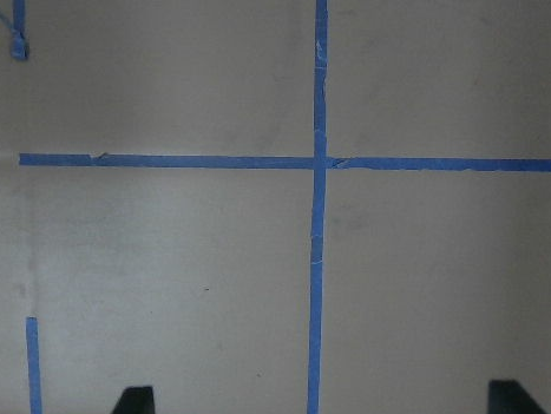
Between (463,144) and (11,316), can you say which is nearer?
(463,144)

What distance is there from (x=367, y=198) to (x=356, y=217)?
1.8cm

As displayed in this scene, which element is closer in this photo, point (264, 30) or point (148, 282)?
point (264, 30)

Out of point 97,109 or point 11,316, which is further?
point 11,316

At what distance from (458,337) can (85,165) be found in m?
0.350

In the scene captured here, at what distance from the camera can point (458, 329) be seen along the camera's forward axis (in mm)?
475

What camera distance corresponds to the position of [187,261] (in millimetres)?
470

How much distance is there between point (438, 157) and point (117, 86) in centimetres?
27.0

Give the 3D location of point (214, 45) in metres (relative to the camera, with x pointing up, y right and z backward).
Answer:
(0.131, -0.050, -0.442)

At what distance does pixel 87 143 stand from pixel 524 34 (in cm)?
36.5

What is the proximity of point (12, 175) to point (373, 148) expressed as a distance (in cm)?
30.2

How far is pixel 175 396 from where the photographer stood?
0.490 m

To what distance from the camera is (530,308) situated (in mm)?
471

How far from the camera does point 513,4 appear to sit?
0.432m

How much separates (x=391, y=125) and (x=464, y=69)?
73 mm

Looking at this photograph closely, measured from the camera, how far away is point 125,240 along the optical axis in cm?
46.8

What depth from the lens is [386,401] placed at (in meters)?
0.486

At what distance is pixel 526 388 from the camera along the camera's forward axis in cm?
48.2

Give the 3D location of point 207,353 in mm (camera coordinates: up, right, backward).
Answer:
(-128, -60, -483)

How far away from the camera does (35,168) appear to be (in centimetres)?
45.9

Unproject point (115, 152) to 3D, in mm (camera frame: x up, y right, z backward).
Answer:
(45, -133, -457)
